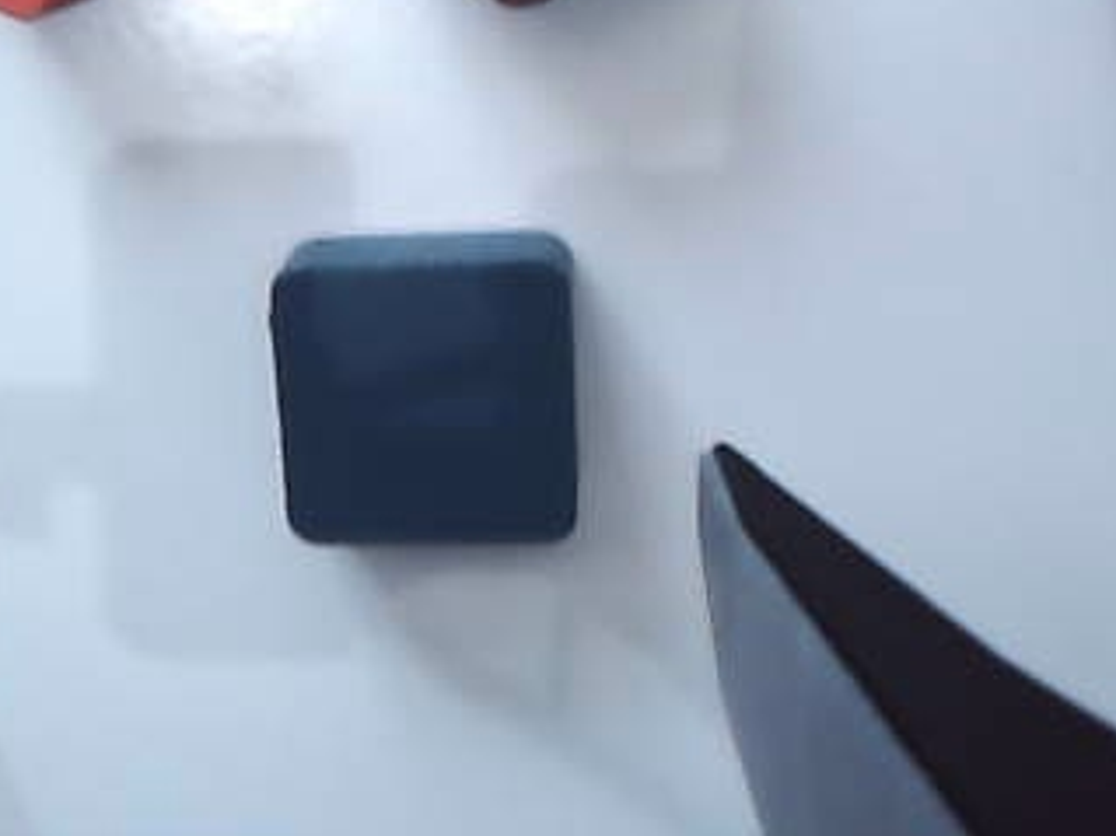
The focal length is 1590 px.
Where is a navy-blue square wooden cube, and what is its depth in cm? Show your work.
Pixel: (425, 351)
Opposite edges: (276, 393), (570, 385)
Size in pixels = √((570 - 276)² + (393 - 385)²) = 294 px
Real size ≈ 3.3 cm
Distance from the camera = focal length · real size / size in pixels = 1590 · 3.3 / 294 = 17.8 cm
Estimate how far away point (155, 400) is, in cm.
19.8
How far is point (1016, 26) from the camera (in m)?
0.175
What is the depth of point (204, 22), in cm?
18.5
